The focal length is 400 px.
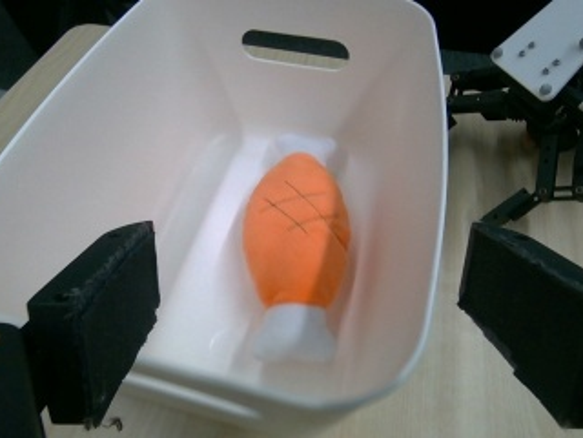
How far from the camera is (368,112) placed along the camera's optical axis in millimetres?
324

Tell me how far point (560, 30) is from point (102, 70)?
288mm

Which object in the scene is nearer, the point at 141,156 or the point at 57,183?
the point at 57,183

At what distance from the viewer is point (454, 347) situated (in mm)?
279

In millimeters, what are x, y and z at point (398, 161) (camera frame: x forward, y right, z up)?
(293, 78, 42)

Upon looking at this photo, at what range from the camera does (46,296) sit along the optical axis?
63 mm

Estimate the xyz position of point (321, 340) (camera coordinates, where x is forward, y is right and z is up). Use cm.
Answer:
(25.3, 1.9, -7.7)

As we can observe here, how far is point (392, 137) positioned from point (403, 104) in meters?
0.029

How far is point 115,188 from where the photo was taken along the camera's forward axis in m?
0.261

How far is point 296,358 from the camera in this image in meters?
0.252

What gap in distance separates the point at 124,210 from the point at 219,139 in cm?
12.3

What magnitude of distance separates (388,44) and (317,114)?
0.084 meters

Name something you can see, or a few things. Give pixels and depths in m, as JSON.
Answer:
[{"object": "orange plush toy", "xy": [299, 234], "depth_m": 0.261}]

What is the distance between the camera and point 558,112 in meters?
0.292

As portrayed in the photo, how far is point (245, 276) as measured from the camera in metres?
0.300

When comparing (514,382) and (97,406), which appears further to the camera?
(514,382)

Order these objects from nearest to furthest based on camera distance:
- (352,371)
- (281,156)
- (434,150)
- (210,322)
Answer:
(434,150) → (352,371) → (210,322) → (281,156)

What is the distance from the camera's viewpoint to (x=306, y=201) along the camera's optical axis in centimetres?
27.2
